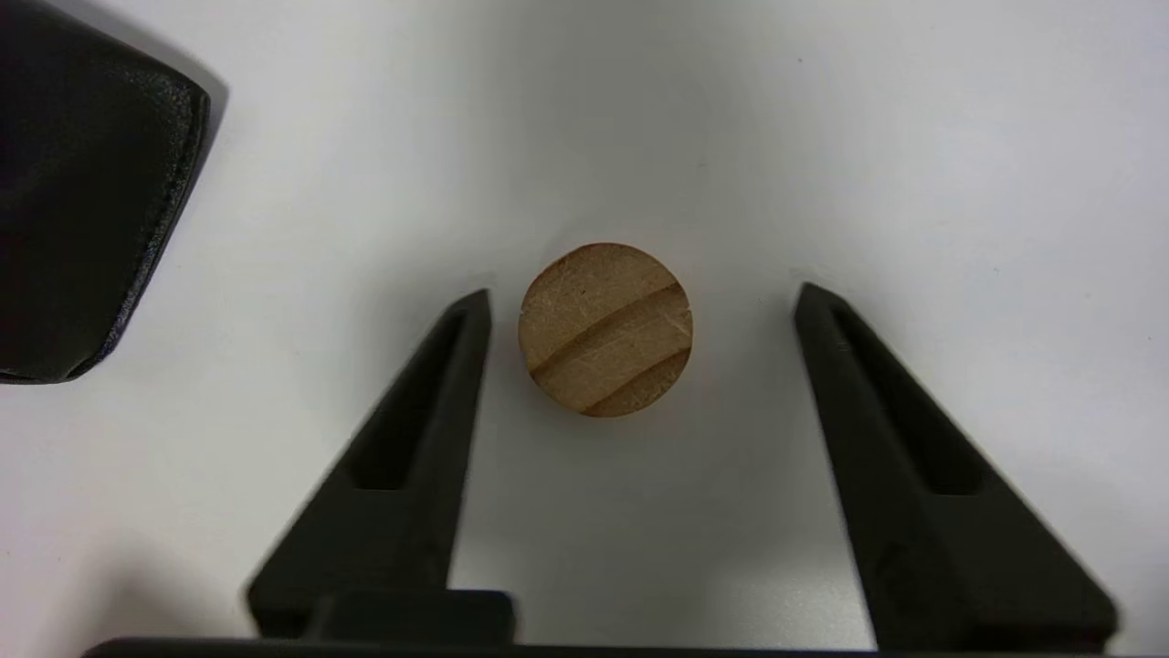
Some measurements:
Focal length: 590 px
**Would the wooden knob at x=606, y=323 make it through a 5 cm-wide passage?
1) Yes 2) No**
1)

